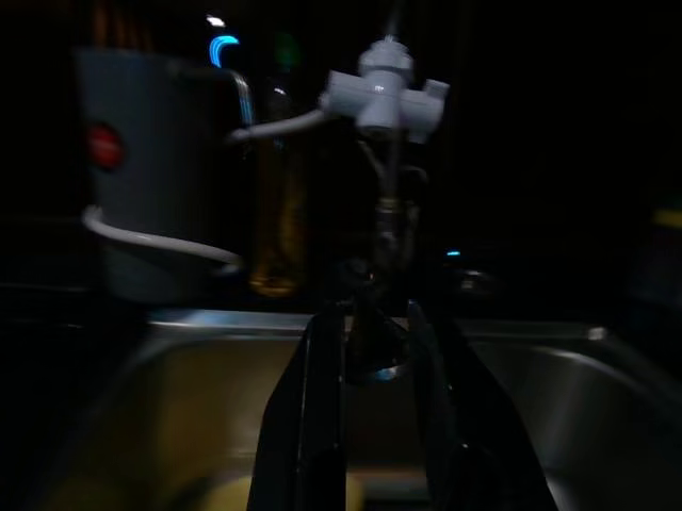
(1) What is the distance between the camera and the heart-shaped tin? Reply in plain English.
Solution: I can't see the heart-shaped tin here.
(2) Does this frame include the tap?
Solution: yes
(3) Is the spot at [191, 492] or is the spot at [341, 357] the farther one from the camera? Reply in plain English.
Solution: The spot at [191, 492] is the farther one.
